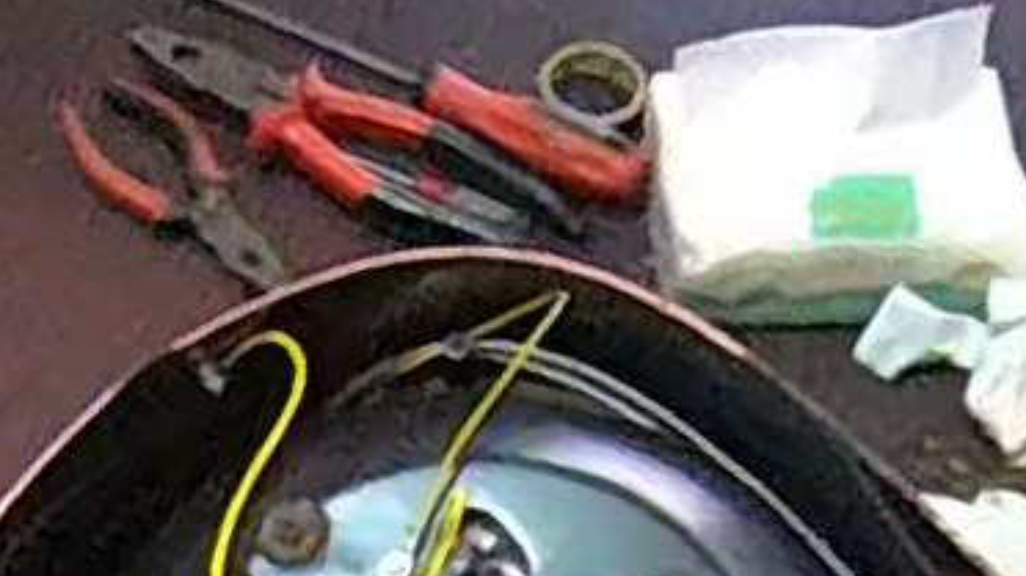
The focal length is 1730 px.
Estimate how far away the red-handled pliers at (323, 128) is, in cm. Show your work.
Opposite edges: (129, 30), (578, 233)
True size across the line of sight ≈ 20.7 cm
Apparent size = √((578 - 129)² + (233 - 30)²) = 493 px
Distance from the camera = focal length × true size / apparent size = 1730 × 20.7 / 493 = 72.6 cm
